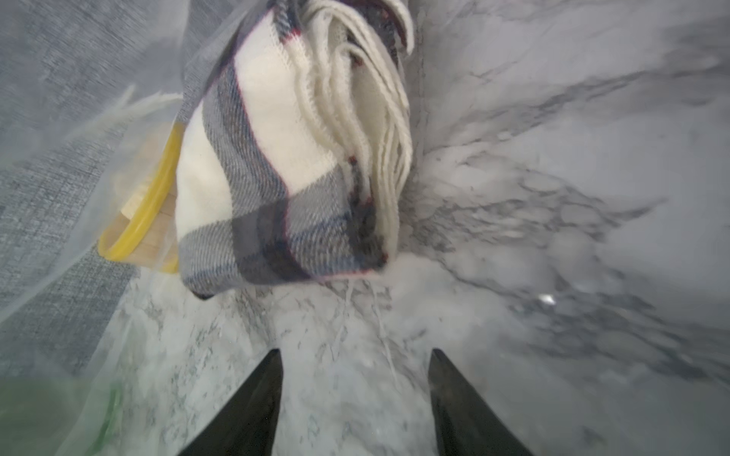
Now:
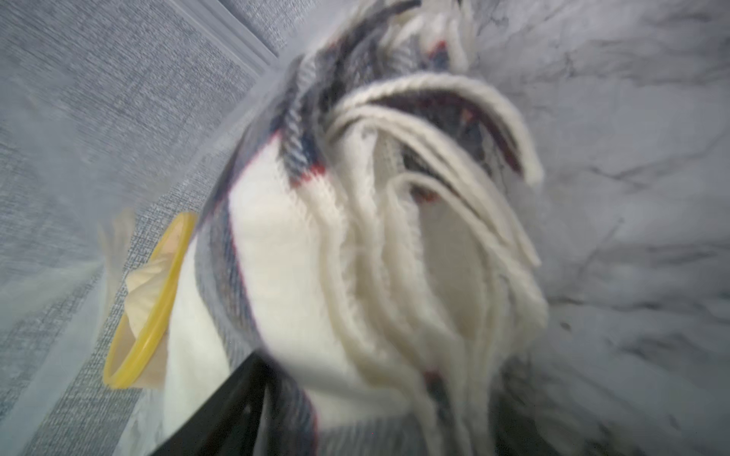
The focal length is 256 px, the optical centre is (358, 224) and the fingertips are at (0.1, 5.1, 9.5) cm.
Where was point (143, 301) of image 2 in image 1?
[140, 187]
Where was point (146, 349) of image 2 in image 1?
[143, 223]
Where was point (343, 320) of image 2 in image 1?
[305, 108]
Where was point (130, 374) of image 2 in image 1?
[128, 246]
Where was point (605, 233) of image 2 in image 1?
[467, 107]
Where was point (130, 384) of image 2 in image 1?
[127, 255]
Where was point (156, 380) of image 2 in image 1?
[151, 253]
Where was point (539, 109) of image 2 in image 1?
[453, 36]
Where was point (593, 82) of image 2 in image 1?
[484, 18]
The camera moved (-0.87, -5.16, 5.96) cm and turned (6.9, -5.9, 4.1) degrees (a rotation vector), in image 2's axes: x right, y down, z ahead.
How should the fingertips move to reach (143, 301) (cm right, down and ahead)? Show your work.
Same point in image 1: (140, 187)
Lens distortion: small, but non-square pixels can throw off triangulation
Depth ≈ 21.7 cm
Right of the camera ≈ -18.2 cm
Down from the camera ≈ 6.1 cm
Offset = (right, down, depth) - fingertips = (-18.2, 6.1, 21.7) - (0.1, 5.1, 9.5) = (-18.3, 1.0, 12.2) cm
Between the fingers? no
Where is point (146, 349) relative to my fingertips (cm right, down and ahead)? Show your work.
Same point in image 1: (143, 223)
Lens distortion: small, but non-square pixels can throw off triangulation
Depth ≈ 19.4 cm
Right of the camera ≈ -16.1 cm
Down from the camera ≈ 8.9 cm
Offset = (right, down, depth) - fingertips = (-16.1, 8.9, 19.4) - (0.1, 5.1, 9.5) = (-16.2, 3.8, 9.9) cm
Between the fingers? no
